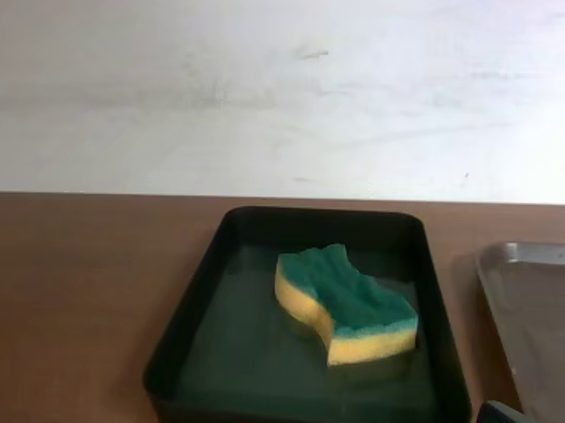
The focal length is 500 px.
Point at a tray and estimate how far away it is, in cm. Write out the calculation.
Position in the image: (249, 394)
Endpoints: (176, 312), (456, 351)
Span in the image = √((456 − 176)² + (351 − 312)²) = 283 px
Actual span ≈ 19.1 cm
Depth = focal length × actual span ÷ span in the image = 500 × 19.1 ÷ 283 = 33.7 cm
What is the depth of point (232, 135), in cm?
60.5
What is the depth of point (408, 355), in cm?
36.0
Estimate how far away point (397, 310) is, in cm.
35.7
